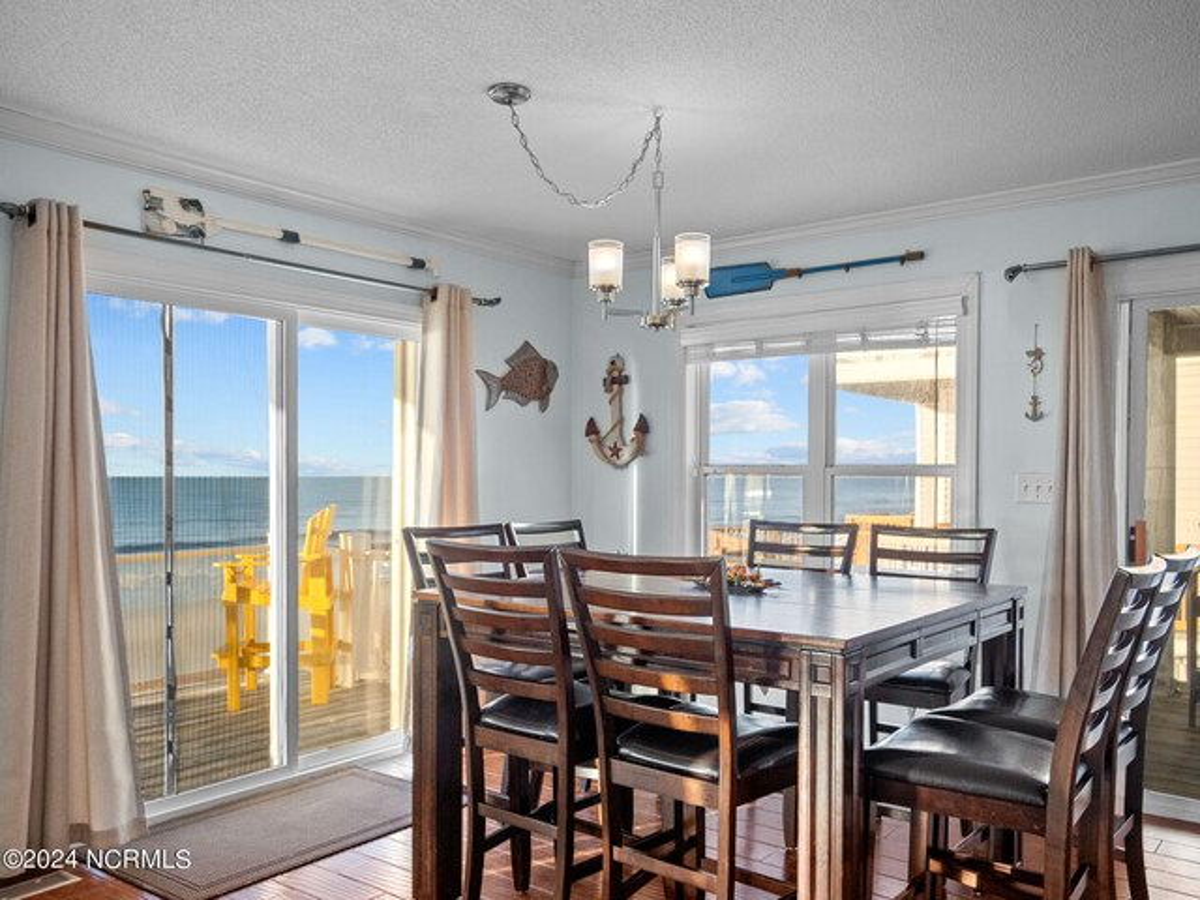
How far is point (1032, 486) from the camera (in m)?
4.152
